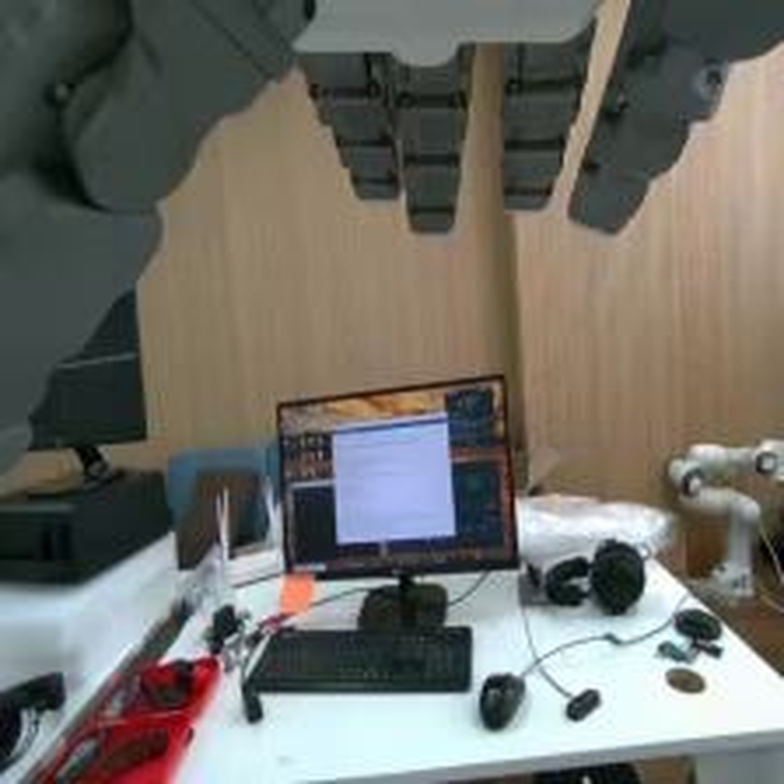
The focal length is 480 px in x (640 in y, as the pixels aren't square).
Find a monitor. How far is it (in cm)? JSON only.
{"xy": [397, 484], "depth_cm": 107.8}
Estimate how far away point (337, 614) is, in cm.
112.8
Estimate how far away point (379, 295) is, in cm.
274.6
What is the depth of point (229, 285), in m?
2.742
